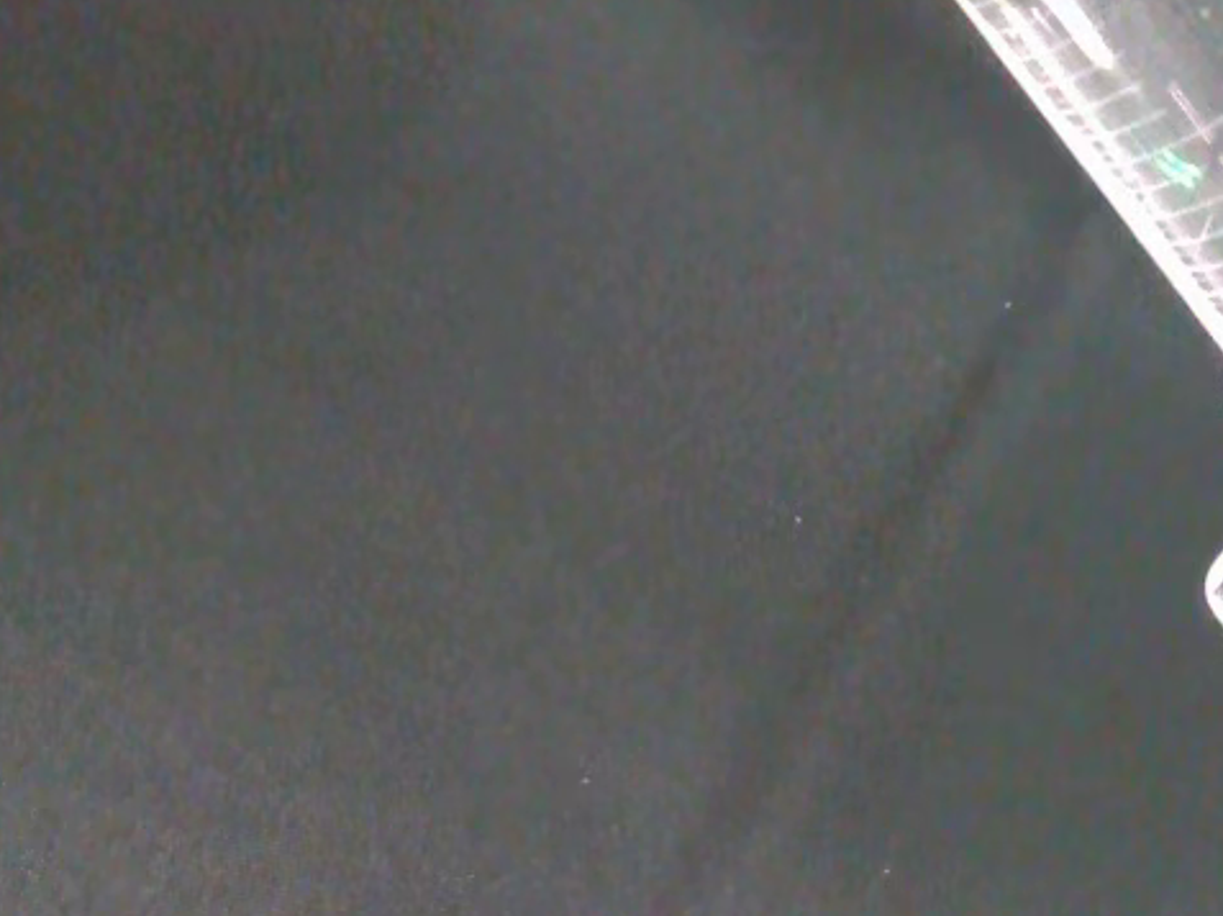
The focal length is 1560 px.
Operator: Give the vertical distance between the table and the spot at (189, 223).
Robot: 0 mm.
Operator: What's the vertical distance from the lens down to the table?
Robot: 262 mm.
